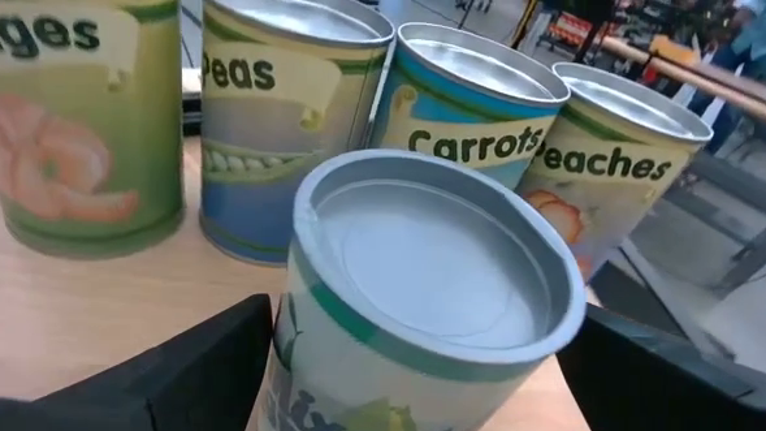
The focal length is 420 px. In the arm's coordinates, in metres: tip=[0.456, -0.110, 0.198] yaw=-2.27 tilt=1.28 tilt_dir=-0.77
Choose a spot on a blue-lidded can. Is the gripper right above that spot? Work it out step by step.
Blue-lidded can: pixel (474, 98)
Where the gripper would land: (417, 308)
Error right in the image ≈ 0.012 m
Error up in the image ≈ 0.057 m
Image right, in the arm's axes = (cos(yaw), sin(yaw)) = (cos(-2.27), sin(-2.27)) = (-0.644, -0.765)
Image up, in the arm's axes = (-sin(yaw), cos(yaw)) = (0.765, -0.644)
Move = error right × image right + error up × image up = 0.012 × (-0.644, -0.765) + 0.057 × (0.765, -0.644) = (0.036, -0.046) m
Goal = tip + move = (0.456, -0.110) + (0.036, -0.046) = (0.492, -0.156) m
Distance to move = √(0.036² + (-0.046)²) = 0.058 m
Lined up (within 0.02 m)? 0.058 ≥ 0.02, so no
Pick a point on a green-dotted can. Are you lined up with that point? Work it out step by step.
Green-dotted can: pixel (72, 63)
Where the gripper would land: (417, 308)
Error right in the image ≈ -0.103 m
Error up in the image ≈ 0.044 m
Image right, in the arm's axes = (cos(yaw), sin(yaw)) = (cos(-2.27), sin(-2.27)) = (-0.644, -0.765)
Image up, in the arm's axes = (-sin(yaw), cos(yaw)) = (0.765, -0.644)
Move = error right × image right + error up × image up = -0.103 × (-0.644, -0.765) + 0.044 × (0.765, -0.644) = (0.100, 0.050) m
Goal = tip + move = (0.456, -0.110) + (0.100, 0.050) = (0.556, -0.060) m
Distance to move = √(0.100² + 0.050²) = 0.112 m
Lined up (within 0.02 m)? 0.112 ≥ 0.02, so no
